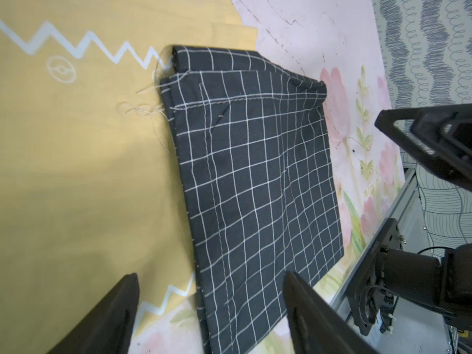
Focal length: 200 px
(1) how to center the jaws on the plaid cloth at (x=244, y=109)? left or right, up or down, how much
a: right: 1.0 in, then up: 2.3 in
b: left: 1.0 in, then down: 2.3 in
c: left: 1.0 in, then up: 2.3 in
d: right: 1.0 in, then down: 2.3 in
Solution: a
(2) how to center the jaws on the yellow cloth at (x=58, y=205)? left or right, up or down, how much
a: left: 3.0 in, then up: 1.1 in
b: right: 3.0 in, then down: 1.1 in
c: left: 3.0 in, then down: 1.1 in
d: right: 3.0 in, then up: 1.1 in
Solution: a
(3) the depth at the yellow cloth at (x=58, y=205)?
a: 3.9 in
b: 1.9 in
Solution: a
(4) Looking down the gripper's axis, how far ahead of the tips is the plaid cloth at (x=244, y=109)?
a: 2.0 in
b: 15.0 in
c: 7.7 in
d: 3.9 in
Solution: d
